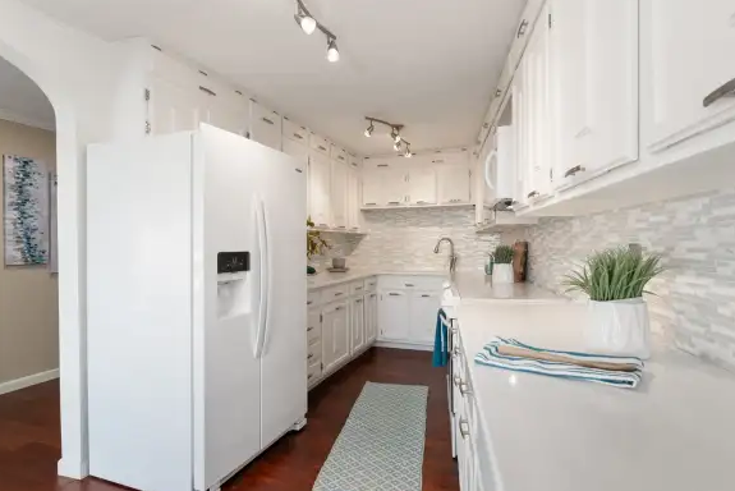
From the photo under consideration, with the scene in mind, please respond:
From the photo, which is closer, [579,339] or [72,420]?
[579,339]

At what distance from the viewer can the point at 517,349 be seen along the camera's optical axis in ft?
3.41

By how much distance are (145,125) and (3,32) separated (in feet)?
2.10

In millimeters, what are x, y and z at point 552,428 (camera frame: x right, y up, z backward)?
(313, -310, -641)

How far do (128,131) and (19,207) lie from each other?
217 cm

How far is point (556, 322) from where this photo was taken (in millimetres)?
1451

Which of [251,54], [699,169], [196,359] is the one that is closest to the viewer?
[699,169]

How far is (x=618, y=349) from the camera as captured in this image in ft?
3.31

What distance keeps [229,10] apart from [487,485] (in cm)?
220

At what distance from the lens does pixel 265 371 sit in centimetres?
219

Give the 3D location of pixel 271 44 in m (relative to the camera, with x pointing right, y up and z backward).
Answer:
(-0.55, 1.15, -2.25)

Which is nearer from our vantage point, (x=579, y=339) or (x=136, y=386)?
(x=579, y=339)

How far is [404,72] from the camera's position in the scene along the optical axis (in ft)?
8.50

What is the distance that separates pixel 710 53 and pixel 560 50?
77 cm

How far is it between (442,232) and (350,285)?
1.62 meters

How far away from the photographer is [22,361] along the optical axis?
137 inches

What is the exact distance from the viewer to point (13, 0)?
6.00 ft

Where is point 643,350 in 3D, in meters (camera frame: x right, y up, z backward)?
(0.73, -0.28, -1.00)

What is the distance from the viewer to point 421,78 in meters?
2.69

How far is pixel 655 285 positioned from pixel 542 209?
528 millimetres

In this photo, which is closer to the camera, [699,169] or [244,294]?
[699,169]

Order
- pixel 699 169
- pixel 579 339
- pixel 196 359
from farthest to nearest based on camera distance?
pixel 196 359 → pixel 579 339 → pixel 699 169

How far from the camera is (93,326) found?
2022 millimetres
